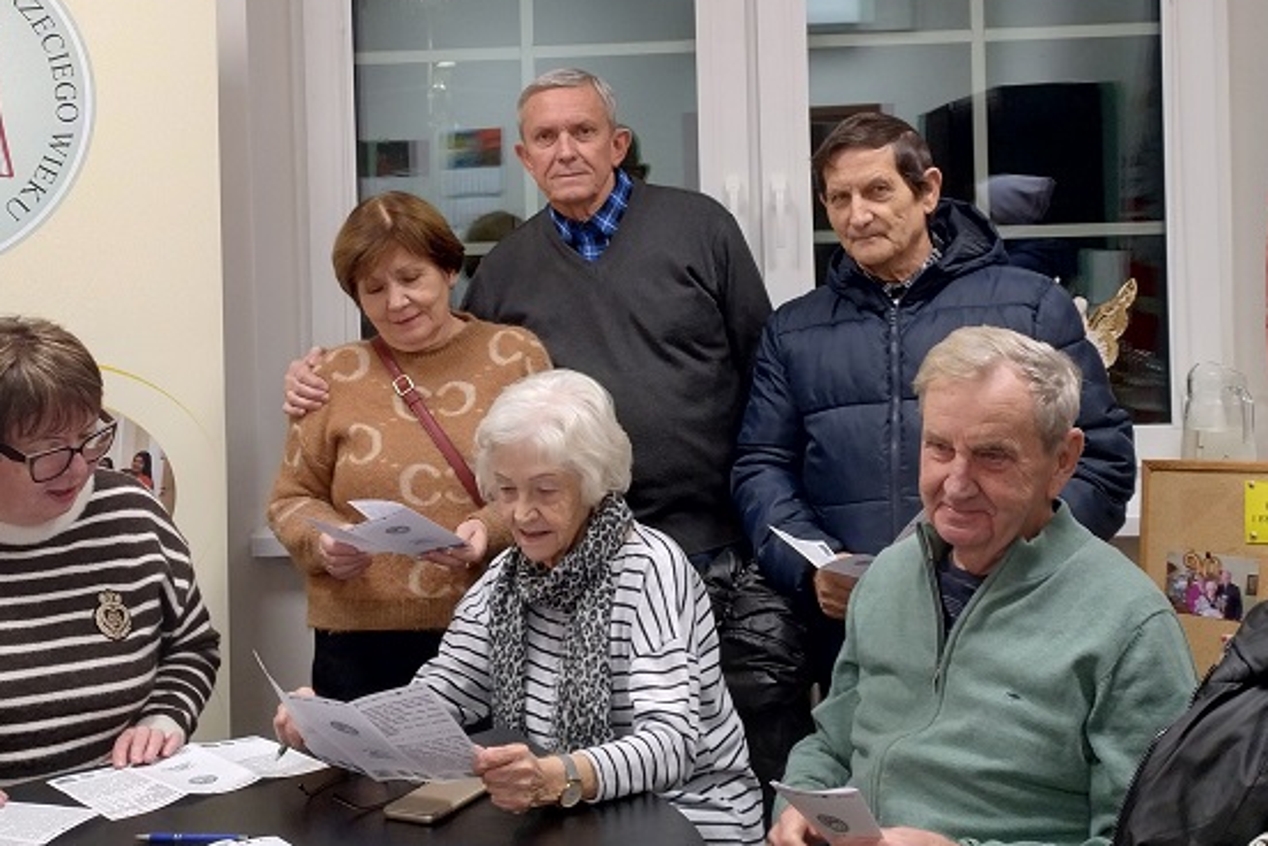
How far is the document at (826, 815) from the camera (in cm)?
176.0
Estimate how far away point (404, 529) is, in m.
2.33
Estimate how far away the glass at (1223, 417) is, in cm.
310.0
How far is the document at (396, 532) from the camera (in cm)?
236.0
